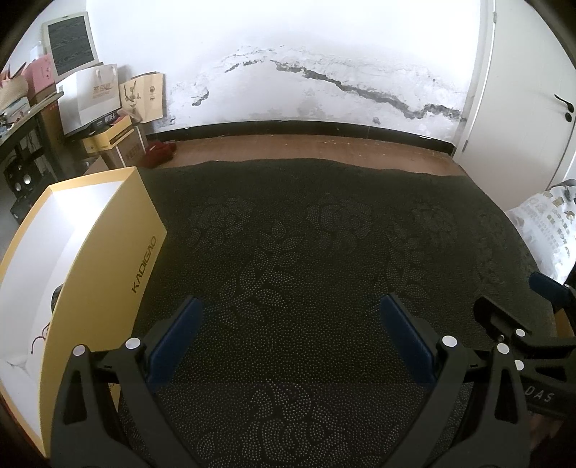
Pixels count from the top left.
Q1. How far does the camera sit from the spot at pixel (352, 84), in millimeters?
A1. 1150 mm

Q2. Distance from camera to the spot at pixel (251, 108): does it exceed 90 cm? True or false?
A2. True

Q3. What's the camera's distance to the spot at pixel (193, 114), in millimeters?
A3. 1280 mm

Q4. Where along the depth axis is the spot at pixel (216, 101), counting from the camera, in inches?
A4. 48.3 in

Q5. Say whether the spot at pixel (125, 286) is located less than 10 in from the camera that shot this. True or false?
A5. True

